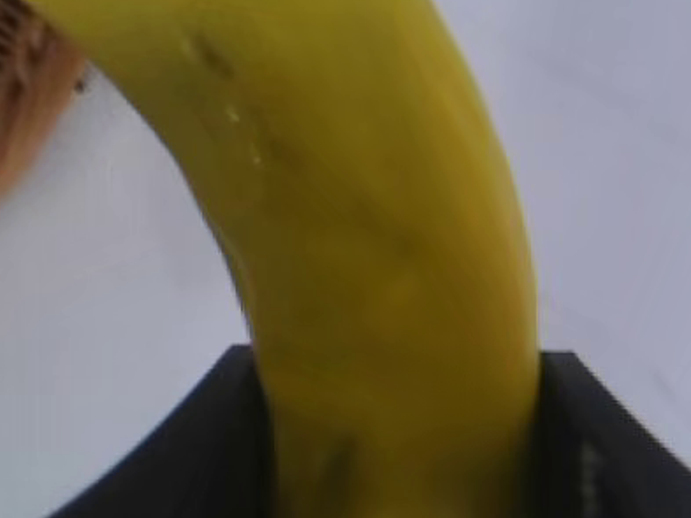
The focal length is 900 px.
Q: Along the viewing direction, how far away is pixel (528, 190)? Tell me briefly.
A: The depth is 31.0 cm.
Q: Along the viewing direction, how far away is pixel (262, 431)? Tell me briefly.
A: The depth is 11.2 cm.
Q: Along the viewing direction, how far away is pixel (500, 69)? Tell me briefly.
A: The depth is 30.8 cm.
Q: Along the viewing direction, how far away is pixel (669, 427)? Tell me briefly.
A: The depth is 31.8 cm.
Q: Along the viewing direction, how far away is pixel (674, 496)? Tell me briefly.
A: The depth is 8.4 cm.
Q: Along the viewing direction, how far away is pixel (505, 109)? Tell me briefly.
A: The depth is 30.8 cm.
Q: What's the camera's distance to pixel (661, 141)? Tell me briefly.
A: The depth is 31.7 cm.
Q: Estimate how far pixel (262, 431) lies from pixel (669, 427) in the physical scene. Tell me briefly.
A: It comes to 24.3 cm.
